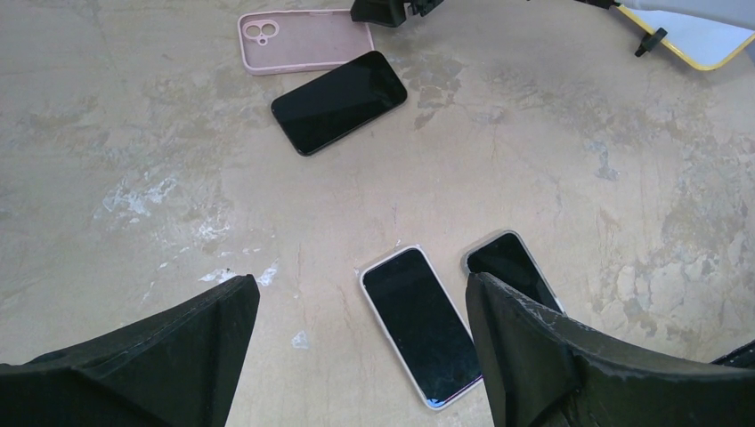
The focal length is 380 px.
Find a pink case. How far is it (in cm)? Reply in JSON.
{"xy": [295, 40], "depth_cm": 45.0}
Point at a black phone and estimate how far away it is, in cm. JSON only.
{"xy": [501, 258], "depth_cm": 41.2}
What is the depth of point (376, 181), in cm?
42.0
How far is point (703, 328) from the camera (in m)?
0.447
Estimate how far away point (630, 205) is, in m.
0.475
